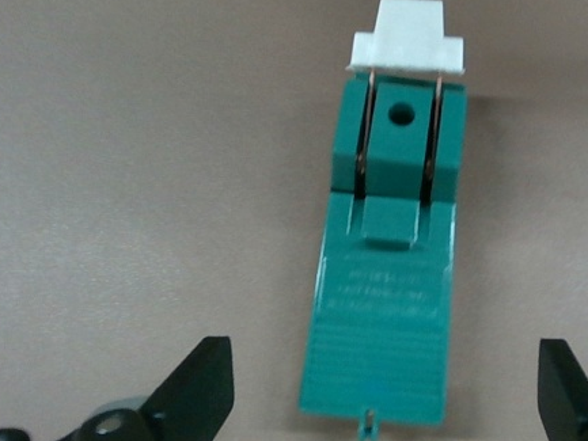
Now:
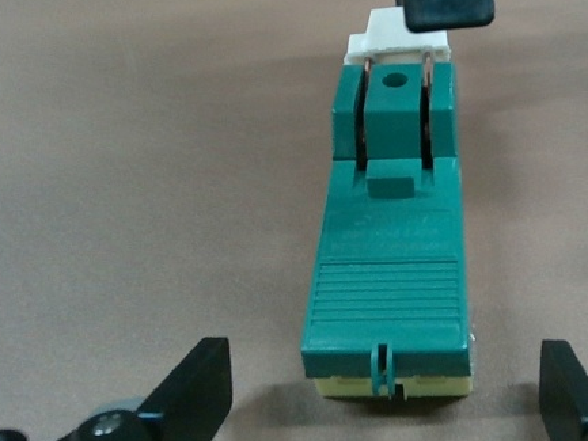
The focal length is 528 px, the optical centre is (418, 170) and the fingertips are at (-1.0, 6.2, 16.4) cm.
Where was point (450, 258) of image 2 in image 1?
[435, 327]
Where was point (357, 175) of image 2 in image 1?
[355, 211]
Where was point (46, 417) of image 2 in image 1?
[52, 410]
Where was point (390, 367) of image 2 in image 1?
[375, 431]
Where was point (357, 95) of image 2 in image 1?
[361, 118]
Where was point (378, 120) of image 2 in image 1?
[379, 165]
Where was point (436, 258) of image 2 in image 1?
[422, 326]
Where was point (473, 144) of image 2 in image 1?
[472, 136]
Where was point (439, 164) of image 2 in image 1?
[437, 211]
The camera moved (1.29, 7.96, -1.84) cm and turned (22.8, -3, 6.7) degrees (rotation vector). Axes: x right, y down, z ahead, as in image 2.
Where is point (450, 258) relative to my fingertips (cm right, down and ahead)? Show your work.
Same point in image 1: (435, 327)
Lens distortion: small
Corrected for the turn = (435, 327) rotated by (-22.8, 3, -6.7) degrees = (508, 598)
Shift in y = 598 - 258 = 340 px
Pixels from centre = 598 - 170 = 428 px
Depth = (focal length * move down - pixels from centre * move ahead) / shift = (528 * 7.96 - 428 * (-1.84)) / 340 = (4202.88 - (-787.52)) / 340 = 4990.4 / 340 = 14.7 cm
Right of the camera = (x - centre x) * depth / focal length = (450 - 418) * 14.7 / 528 = 0.9 cm
Down from the camera = (y - centre y) * depth / focal length = (258 - 170) * 14.7 / 528 = 2.4 cm
Offset = (right, down, depth) - fingertips = (0.9, 2.4, 14.7) - (-1.0, 6.2, 16.4) = (1.9, -3.8, -1.7) cm
Between the fingers? no
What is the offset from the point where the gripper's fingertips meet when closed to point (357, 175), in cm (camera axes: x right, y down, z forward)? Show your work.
Same point in image 1: (355, 211)
Lens distortion: small
Corrected for the turn = (355, 211) rotated by (-22.8, 3, -6.7) degrees = (396, 447)
Shift in y = 447 - 175 = 272 px
Pixels from centre = 447 - 170 = 277 px
Depth = (focal length * move down - pixels from centre * move ahead) / shift = (528 * 7.96 - 277 * (-1.84)) / 272 = (4202.88 - (-509.68)) / 272 = 4712.56 / 272 = 17.3 cm
Right of the camera = (x - centre x) * depth / focal length = (357 - 418) * 17.3 / 528 = -2.0 cm
Down from the camera = (y - centre y) * depth / focal length = (175 - 170) * 17.3 / 528 = 0.2 cm
Offset = (right, down, depth) - fingertips = (-2.0, 0.2, 17.3) - (-1.0, 6.2, 16.4) = (-1.0, -6.0, 0.9) cm
Between the fingers? no
